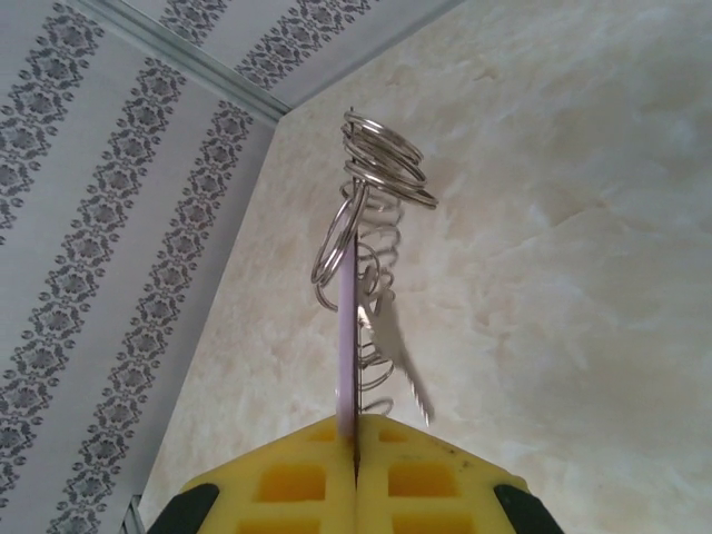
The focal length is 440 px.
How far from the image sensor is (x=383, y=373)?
0.349 meters

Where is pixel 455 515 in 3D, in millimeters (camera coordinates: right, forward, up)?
(13, 58, -33)

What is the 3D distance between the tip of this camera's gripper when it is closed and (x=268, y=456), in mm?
26

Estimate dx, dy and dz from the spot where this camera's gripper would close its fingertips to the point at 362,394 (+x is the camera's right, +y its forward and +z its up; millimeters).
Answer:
(4, 264, -65)

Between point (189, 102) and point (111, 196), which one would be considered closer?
point (111, 196)

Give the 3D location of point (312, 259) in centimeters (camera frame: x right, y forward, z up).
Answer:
(-5.2, 51.4, 1.4)

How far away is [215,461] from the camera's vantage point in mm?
528

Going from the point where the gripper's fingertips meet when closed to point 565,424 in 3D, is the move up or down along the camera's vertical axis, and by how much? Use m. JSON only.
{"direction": "down", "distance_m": 0.044}

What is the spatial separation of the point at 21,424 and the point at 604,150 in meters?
0.803

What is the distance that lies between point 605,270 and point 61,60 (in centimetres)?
79.6

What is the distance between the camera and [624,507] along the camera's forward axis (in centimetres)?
19.2

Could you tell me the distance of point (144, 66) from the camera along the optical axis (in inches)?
28.74

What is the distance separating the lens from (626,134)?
0.254 m

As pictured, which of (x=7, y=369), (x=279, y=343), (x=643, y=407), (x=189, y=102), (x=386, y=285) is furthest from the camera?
(x=189, y=102)

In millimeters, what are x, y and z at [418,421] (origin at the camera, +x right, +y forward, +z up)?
(43, 303, -104)

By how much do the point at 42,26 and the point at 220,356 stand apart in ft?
1.846

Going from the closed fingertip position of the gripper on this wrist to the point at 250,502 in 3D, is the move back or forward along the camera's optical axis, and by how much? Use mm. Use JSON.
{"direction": "back", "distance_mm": 32}

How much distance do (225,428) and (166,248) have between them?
14.13 inches

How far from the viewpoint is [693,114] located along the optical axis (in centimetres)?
22.8

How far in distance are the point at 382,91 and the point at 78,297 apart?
55.5 centimetres

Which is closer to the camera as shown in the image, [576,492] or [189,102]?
[576,492]

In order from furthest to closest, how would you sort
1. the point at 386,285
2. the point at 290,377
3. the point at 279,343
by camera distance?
the point at 279,343, the point at 290,377, the point at 386,285

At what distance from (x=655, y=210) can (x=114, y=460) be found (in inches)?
31.78

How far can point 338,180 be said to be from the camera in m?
0.530

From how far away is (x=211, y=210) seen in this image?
79.8cm

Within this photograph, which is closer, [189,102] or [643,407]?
[643,407]

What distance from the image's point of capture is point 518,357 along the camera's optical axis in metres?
0.259
